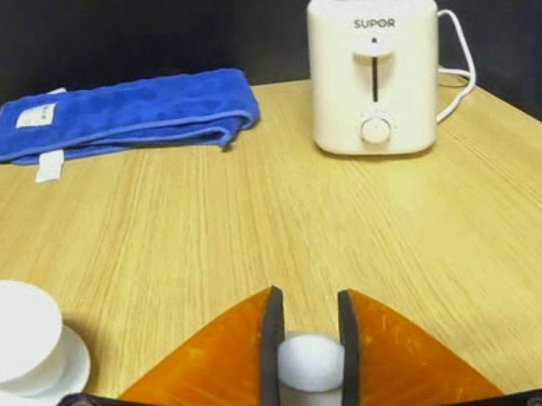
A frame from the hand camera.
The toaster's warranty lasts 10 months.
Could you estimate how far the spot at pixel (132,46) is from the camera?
23.6 inches.

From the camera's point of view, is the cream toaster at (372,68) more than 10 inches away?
Yep.

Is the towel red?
No, it's blue.

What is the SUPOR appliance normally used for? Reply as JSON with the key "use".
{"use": "toasting bread"}

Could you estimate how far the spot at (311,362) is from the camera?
4.4 inches.

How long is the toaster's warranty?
10 months

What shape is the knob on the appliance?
The knob is round.

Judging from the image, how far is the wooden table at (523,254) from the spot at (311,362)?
9.5 inches.

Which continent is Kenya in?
Kenya is in Africa.

